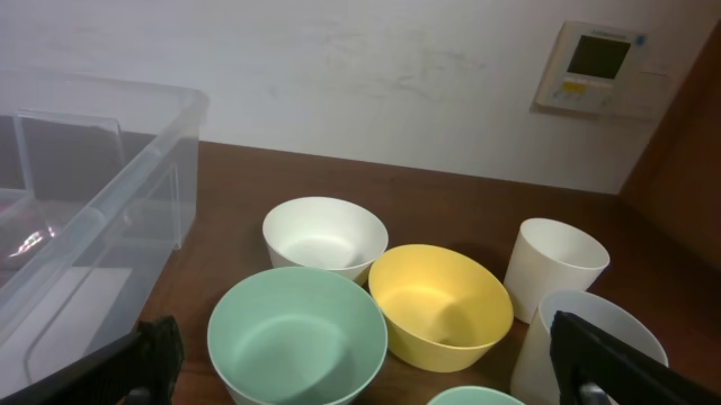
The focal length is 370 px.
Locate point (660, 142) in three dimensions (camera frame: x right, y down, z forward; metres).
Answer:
(0.501, -0.097, 0.597)

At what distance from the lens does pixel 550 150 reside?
61.8 centimetres

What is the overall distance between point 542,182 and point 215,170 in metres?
0.548

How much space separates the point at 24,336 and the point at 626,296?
518mm

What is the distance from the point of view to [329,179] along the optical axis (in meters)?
0.548

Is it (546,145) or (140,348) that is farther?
(546,145)

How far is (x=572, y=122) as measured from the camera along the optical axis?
593 mm

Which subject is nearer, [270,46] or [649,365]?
[649,365]

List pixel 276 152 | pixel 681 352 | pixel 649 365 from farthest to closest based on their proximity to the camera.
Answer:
pixel 276 152 → pixel 681 352 → pixel 649 365

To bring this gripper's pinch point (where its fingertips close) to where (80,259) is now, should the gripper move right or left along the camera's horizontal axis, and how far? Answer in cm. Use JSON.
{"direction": "left", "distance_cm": 12.8}

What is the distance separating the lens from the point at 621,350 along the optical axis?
0.071 m

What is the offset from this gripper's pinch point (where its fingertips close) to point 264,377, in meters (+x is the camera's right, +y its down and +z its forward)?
(-0.066, 0.090, 0.163)

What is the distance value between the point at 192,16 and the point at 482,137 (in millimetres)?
477

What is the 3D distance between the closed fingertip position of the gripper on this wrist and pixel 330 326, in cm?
21.6

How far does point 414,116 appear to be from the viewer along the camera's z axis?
586 mm

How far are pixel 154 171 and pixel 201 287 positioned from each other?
0.125m

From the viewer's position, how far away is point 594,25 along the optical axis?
517 mm

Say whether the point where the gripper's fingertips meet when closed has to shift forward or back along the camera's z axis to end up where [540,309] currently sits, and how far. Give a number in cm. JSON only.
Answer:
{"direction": "forward", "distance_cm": 14.8}

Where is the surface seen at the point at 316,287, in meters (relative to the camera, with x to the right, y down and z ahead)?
(-0.033, 0.070, 0.298)

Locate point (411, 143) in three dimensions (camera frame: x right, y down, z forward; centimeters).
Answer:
(9.1, -9.6, 60.9)

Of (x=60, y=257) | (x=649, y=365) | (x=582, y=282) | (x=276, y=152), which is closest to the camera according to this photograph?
(x=649, y=365)

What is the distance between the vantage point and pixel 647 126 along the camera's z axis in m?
0.600

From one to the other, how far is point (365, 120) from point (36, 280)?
495 mm

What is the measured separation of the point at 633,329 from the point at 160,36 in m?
0.636

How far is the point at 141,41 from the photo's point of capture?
52.5cm

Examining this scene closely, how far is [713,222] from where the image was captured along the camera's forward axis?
1.684 ft

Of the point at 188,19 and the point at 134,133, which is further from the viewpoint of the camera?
the point at 188,19
